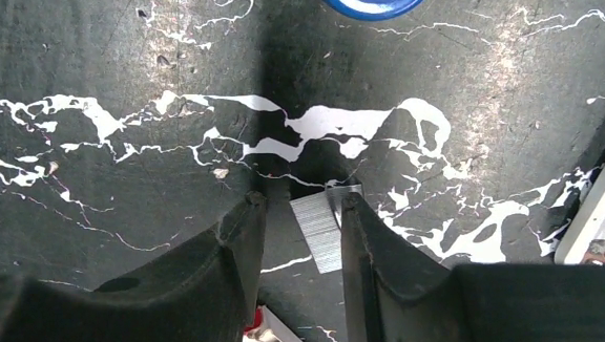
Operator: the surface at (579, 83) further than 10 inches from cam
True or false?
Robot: False
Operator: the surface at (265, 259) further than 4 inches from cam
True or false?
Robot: True
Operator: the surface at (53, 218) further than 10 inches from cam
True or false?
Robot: False
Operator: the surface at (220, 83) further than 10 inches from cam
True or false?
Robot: False
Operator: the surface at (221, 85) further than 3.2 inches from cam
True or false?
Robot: True
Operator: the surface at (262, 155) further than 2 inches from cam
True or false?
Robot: True
